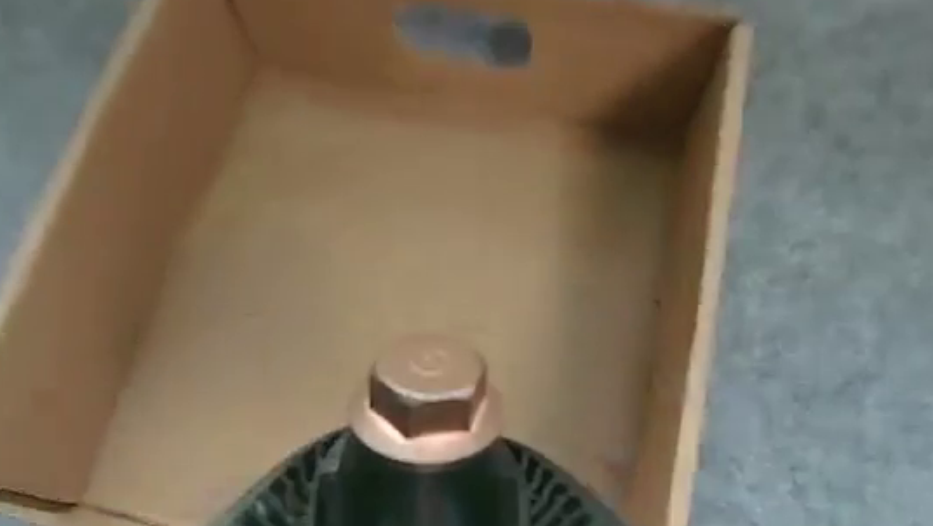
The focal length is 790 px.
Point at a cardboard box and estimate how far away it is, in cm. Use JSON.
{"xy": [335, 155], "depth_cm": 30.8}
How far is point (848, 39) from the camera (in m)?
0.32
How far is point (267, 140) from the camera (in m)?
0.31
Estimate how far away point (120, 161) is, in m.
0.25
